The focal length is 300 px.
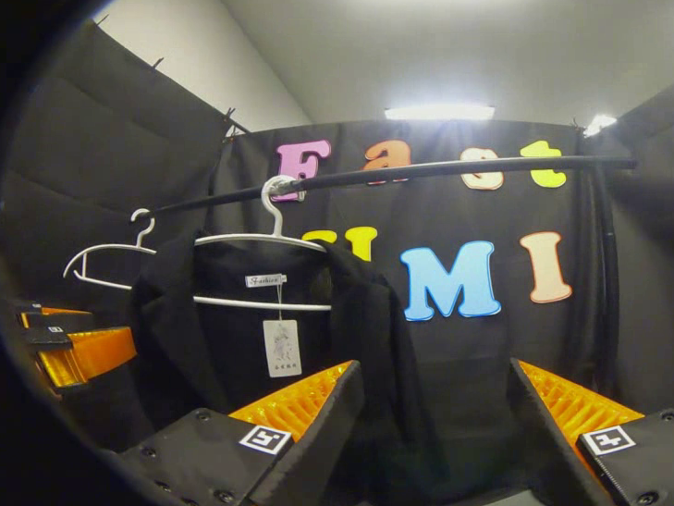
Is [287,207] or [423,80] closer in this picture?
[287,207]

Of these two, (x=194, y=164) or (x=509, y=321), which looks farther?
(x=194, y=164)

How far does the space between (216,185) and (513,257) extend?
141.1cm

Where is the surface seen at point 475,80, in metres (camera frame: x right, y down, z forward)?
(1.089, -1.764, 1.996)

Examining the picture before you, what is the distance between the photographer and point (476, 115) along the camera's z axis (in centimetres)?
232.6

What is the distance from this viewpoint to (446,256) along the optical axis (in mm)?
1041

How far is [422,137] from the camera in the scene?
1209mm

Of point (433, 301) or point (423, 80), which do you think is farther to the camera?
point (423, 80)

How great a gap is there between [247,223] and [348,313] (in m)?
1.046

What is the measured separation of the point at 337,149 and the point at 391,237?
55.1cm

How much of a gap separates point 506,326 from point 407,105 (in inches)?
100.30

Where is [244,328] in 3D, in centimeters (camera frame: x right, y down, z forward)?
(-13.4, 11.5, 38.7)

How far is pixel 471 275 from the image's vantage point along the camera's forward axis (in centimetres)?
99.4

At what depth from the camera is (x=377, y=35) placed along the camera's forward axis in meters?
1.693

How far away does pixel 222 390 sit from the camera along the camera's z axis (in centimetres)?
36.0

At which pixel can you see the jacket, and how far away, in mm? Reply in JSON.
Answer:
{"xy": [214, 345], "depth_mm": 370}

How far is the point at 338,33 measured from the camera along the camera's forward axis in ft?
5.631

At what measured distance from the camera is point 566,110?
1.988m
